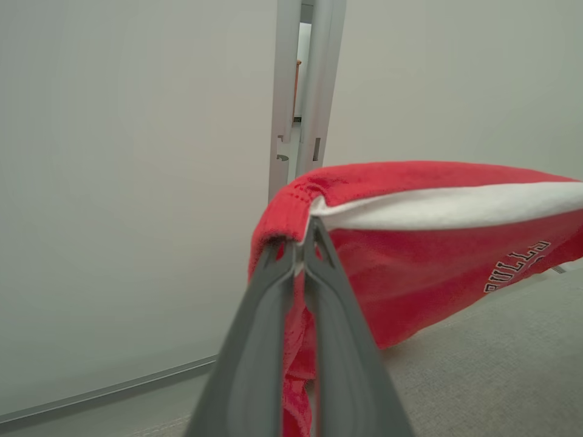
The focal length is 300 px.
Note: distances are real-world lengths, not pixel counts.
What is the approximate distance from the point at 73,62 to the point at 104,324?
36.8 cm

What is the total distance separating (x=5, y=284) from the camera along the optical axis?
14.59 inches

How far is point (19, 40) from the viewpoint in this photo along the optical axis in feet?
0.877

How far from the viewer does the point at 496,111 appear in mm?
518

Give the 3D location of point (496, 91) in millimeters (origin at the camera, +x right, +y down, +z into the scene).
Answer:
(354, -219, 497)

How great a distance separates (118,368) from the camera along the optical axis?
50.0cm

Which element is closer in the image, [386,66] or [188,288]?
[386,66]

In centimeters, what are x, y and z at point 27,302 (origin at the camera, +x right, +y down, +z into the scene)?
(-36.3, 11.6, 39.2)

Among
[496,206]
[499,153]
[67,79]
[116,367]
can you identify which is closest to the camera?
[496,206]

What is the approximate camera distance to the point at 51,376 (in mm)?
461

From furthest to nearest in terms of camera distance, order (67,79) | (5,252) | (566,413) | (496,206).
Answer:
(5,252), (67,79), (566,413), (496,206)

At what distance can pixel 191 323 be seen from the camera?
1.677 feet

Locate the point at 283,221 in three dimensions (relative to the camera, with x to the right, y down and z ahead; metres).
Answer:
(-0.003, 0.001, 0.093)

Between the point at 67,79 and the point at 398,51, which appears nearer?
the point at 67,79

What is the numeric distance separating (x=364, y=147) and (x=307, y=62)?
0.508ft

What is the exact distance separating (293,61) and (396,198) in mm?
319

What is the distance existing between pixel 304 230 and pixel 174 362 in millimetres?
560

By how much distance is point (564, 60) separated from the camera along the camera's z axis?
0.519 metres

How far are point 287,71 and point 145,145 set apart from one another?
0.201 metres

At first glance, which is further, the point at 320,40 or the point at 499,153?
the point at 499,153

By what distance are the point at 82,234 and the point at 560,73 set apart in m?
0.849

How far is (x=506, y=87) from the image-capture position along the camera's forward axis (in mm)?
500

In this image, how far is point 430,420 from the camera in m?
0.239
